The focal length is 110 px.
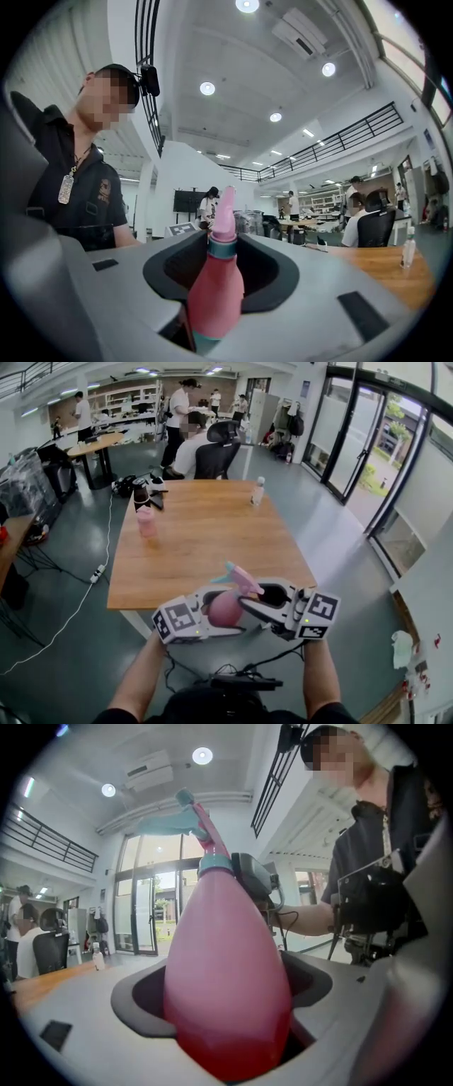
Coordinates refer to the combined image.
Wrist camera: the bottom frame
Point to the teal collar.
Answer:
(215, 866)

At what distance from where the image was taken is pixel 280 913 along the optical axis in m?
0.238

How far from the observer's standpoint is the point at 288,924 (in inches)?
9.58

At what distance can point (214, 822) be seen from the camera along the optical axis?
2551 mm

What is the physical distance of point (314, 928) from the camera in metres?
0.237

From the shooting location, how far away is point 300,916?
242mm

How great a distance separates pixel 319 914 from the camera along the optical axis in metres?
0.235

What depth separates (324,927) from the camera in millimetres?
231
